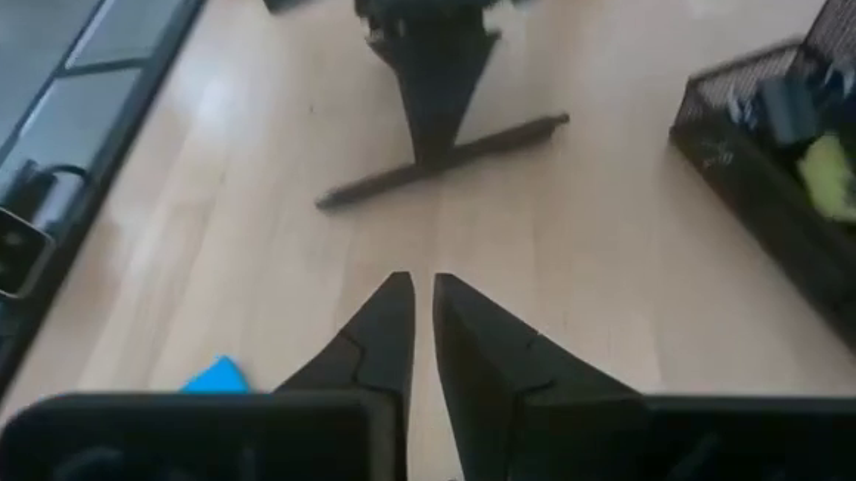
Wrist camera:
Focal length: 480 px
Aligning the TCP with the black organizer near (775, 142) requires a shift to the right.
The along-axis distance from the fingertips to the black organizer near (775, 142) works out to 10.1 centimetres.
